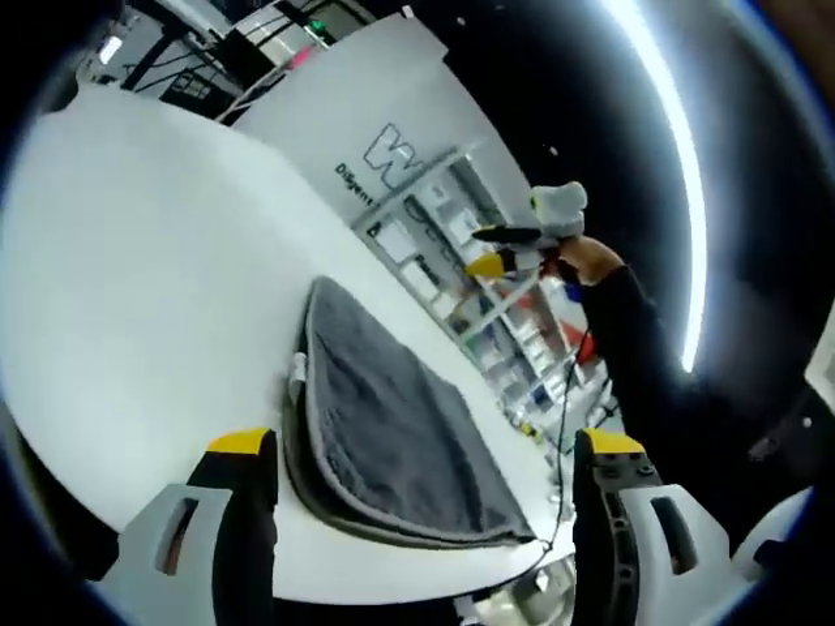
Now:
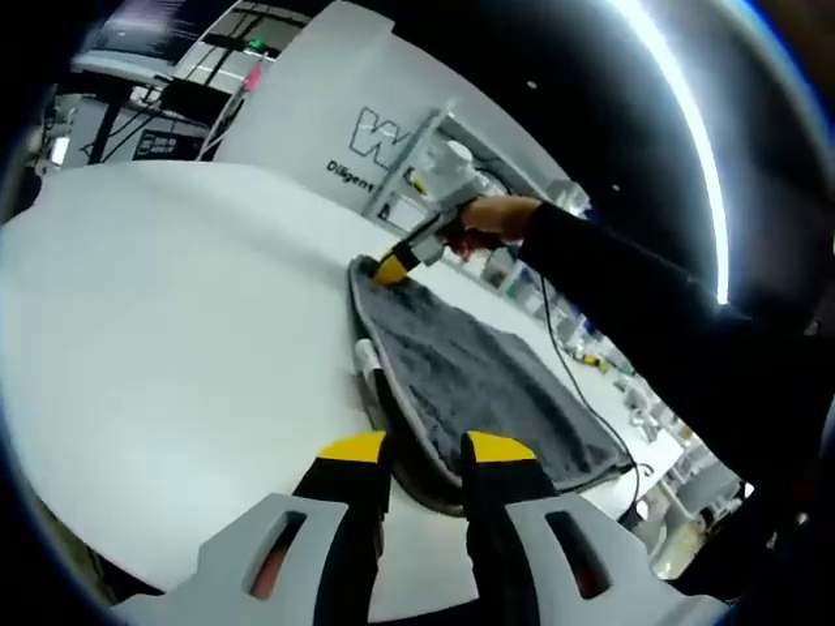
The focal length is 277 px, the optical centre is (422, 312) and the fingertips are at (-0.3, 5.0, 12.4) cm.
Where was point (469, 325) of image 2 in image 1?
[411, 365]
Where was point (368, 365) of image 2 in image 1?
[294, 377]
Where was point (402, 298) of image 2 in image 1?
[355, 322]
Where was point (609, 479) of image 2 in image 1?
[505, 544]
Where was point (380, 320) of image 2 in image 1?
[325, 338]
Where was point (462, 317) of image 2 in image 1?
[407, 356]
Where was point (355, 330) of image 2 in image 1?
[298, 342]
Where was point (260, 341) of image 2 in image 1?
[216, 329]
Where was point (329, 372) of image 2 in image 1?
[268, 376]
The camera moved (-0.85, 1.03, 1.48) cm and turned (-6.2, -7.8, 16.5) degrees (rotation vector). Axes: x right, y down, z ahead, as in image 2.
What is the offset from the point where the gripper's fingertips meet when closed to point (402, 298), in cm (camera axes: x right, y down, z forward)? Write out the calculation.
In image 1: (355, 322)
Lens distortion: small
Without the rotation = (355, 322) rotated by (6.2, 7.8, -16.5) degrees = (395, 305)
Disparity in x = 395 − 402 = -7 px, too small to triangulate
Estimated depth ≈ 32.9 cm
Right of the camera = (x − centre x) × depth / focal length = (402 − 422) × 32.9 / 277 = -2.4 cm
Down from the camera = (y − centre y) × depth / focal length = (298 − 312) × 32.9 / 277 = -1.7 cm
From the fingertips = (right, down, depth) − fingertips = (-2.4, -1.7, 32.9) − (-0.3, 5.0, 12.4) = (-2.1, -6.7, 20.5) cm
Between the fingers? no
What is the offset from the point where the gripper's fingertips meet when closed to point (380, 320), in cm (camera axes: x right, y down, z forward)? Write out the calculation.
In image 1: (325, 338)
Lens distortion: small
Without the rotation = (325, 338) rotated by (6.2, 7.8, -16.5) degrees = (372, 328)
Disparity in x = 372 − 380 = -8 px, too small to triangulate
Estimated depth ≈ 23.9 cm
Right of the camera = (x − centre x) × depth / focal length = (380 − 422) × 23.9 / 277 = -3.6 cm
Down from the camera = (y − centre y) × depth / focal length = (320 − 312) × 23.9 / 277 = 0.7 cm
From the fingertips = (right, down, depth) − fingertips = (-3.6, 0.7, 23.9) − (-0.3, 5.0, 12.4) = (-3.3, -4.3, 11.5) cm
Between the fingers? no
